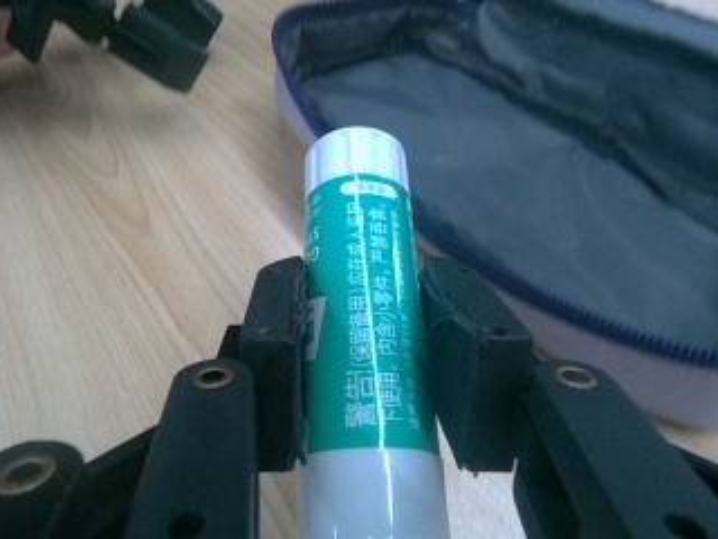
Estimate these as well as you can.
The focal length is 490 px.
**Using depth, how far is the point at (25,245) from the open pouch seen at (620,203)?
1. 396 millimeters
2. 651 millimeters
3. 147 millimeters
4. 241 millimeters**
4

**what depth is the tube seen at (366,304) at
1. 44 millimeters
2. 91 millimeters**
2

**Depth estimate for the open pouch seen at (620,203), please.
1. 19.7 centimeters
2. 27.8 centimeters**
1

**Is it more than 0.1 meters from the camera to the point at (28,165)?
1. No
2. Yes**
2

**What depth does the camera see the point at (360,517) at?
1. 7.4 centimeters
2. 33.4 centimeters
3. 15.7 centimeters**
1

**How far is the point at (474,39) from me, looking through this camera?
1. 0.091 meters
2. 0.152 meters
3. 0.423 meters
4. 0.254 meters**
4

